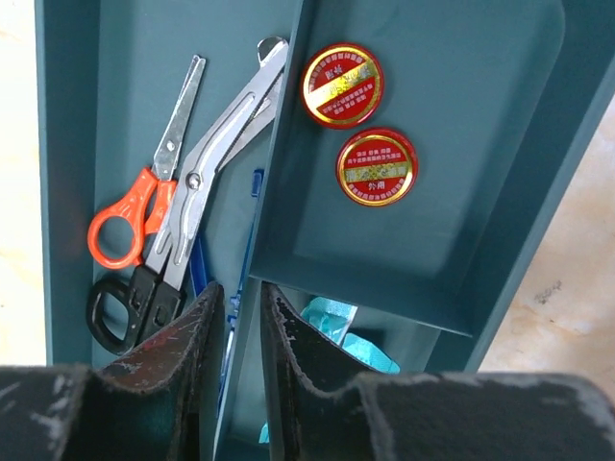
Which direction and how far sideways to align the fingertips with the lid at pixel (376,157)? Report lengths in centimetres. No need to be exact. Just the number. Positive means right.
4
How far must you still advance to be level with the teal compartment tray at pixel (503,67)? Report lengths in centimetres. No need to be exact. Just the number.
4
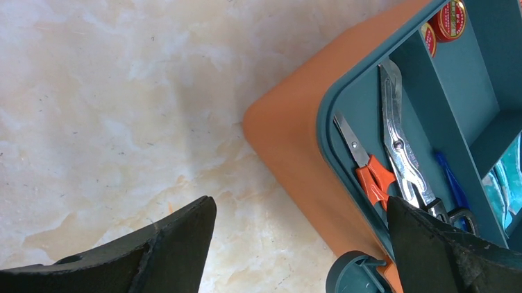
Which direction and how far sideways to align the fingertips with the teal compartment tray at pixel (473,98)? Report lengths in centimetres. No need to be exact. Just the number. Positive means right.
12
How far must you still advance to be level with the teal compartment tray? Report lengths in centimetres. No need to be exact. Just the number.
9
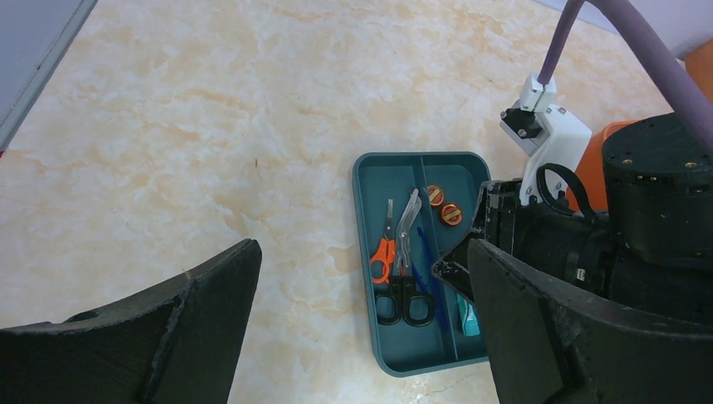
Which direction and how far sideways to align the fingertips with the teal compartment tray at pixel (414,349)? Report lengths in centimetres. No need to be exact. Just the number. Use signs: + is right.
5
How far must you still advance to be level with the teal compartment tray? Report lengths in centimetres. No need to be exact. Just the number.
4
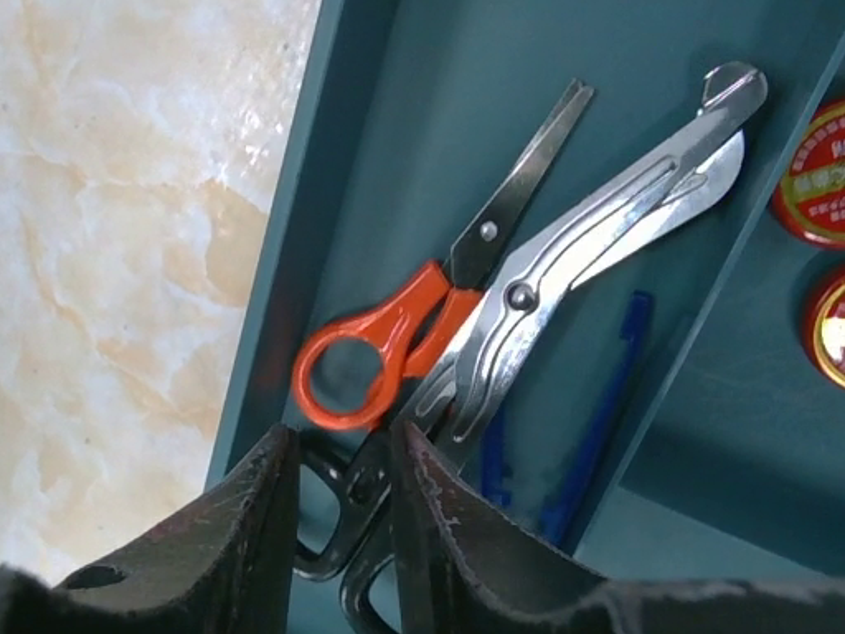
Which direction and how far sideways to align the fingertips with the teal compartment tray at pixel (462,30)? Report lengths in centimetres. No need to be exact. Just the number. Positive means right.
2
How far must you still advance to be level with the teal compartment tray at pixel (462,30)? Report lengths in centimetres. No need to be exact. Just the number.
6
